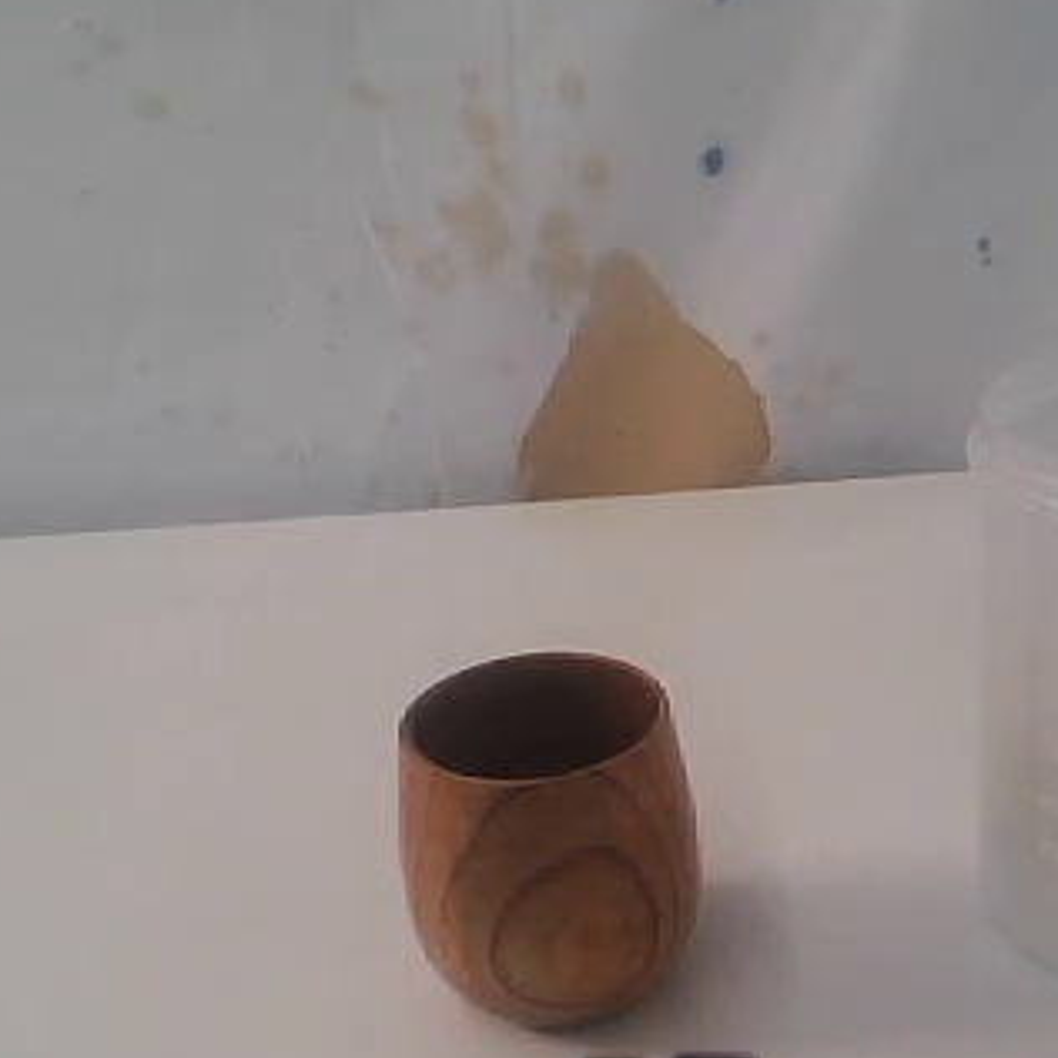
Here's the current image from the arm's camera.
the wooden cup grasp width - 0.07 m.
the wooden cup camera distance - 0.37 m.
